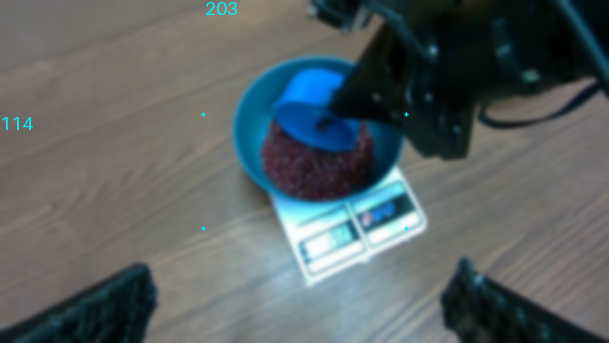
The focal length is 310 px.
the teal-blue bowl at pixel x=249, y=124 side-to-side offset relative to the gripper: 60 millimetres left
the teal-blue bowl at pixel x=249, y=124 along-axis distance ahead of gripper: 251 millimetres
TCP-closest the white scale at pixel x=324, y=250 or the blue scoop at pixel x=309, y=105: the blue scoop
